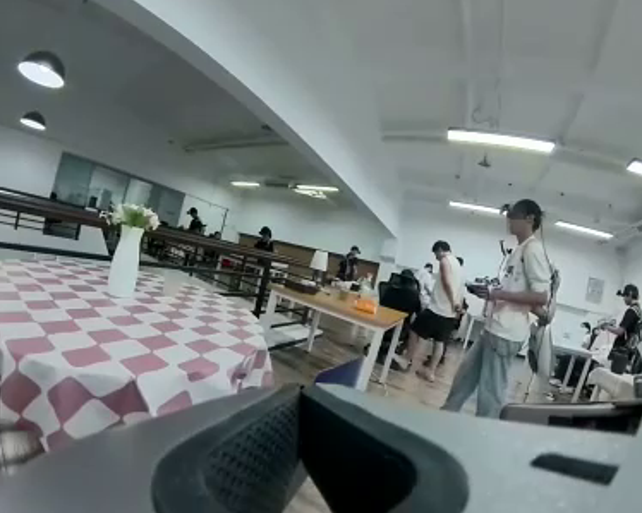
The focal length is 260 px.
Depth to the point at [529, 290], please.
approximately 4.9 feet

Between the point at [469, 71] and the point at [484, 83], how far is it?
approximately 0.9 feet

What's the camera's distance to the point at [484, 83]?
approximately 8.7 feet

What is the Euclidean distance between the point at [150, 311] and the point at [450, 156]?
approximately 16.9 feet

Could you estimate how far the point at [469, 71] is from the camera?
approximately 8.5 feet

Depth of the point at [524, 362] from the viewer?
approximately 14.9 feet

